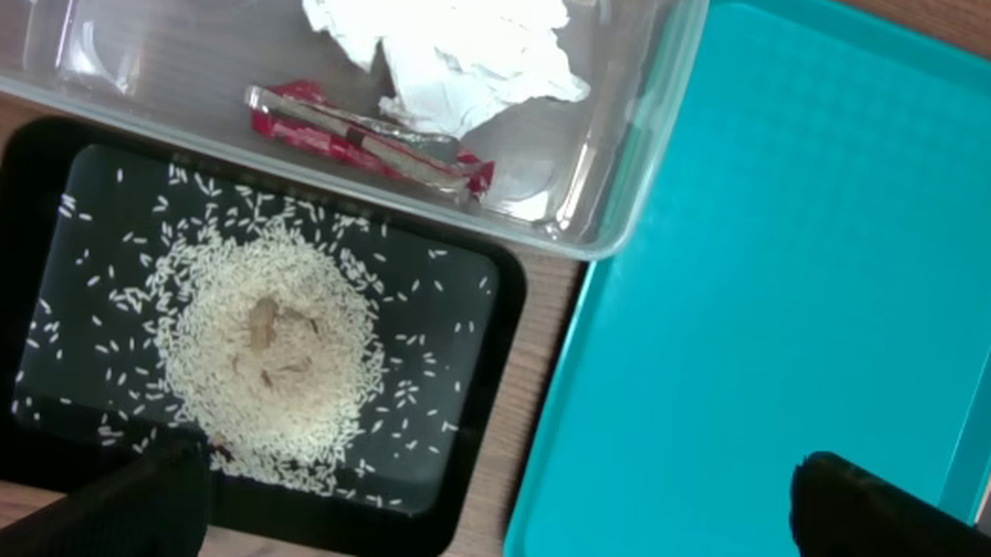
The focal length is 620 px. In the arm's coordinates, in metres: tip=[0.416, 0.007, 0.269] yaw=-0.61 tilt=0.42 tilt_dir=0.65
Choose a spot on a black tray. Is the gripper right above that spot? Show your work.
Black tray: at (25, 444)
Where the gripper would land: (439, 288)
Error right in the image ≈ -0.232 m
Error up in the image ≈ -0.089 m
Image right, in the arm's axes = (cos(yaw), sin(yaw)) = (cos(-0.61), sin(-0.61)) = (0.820, -0.573)
Image up, in the arm's axes = (-sin(yaw), cos(yaw)) = (0.573, 0.820)
Move = error right * image right + error up * image up = -0.232 * (0.820, -0.573) + (-0.089) * (0.573, 0.820) = (-0.241, 0.060) m
New position = tip + move = (0.416, 0.007) + (-0.241, 0.060) = (0.175, 0.067) m
Distance to move = sqrt((-0.241)^2 + 0.060^2) = 0.248 m
Lined up (within 0.02 m)? 0.248 >= 0.02, so no
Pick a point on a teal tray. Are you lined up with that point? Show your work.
Teal tray: at (814, 308)
Where the gripper would land: (439, 288)
Error right in the image ≈ 0.241 m
Error up in the image ≈ -0.012 m
Image right, in the arm's axes = (cos(yaw), sin(yaw)) = (cos(-0.61), sin(-0.61)) = (0.820, -0.573)
Image up, in the arm's axes = (-sin(yaw), cos(yaw)) = (0.573, 0.820)
Move = error right * image right + error up * image up = 0.241 * (0.820, -0.573) + (-0.012) * (0.573, 0.820) = (0.191, -0.148) m
New position = tip + move = (0.416, 0.007) + (0.191, -0.148) = (0.607, -0.141) m
Distance to move = sqrt(0.191^2 + (-0.148)^2) = 0.242 m
Lined up (within 0.02 m)? 0.242 >= 0.02, so no
